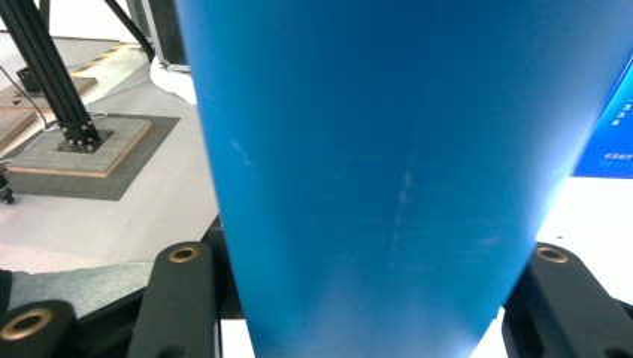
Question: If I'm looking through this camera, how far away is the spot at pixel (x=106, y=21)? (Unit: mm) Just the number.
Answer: 2539

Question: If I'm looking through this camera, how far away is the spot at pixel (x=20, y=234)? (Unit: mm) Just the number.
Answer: 1089

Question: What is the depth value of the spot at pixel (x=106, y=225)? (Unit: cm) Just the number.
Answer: 112.8

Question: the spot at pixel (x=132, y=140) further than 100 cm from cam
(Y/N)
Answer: Y

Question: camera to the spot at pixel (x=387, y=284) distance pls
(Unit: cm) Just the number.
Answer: 5.8

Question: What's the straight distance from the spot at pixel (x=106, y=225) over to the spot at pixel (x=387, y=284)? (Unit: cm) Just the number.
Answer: 131.2

